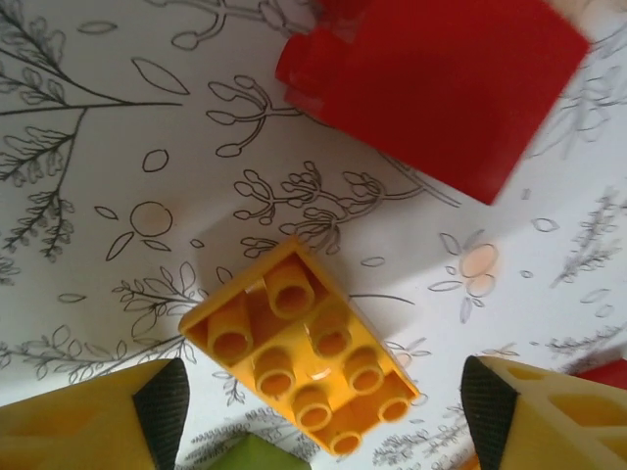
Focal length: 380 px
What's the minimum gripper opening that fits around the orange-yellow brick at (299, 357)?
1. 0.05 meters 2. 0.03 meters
2.
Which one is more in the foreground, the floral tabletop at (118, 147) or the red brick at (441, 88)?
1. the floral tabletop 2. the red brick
2.
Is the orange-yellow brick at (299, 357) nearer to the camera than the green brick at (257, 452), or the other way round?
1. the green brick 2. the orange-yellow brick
2.
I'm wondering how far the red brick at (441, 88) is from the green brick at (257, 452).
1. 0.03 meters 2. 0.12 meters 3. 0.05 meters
2.
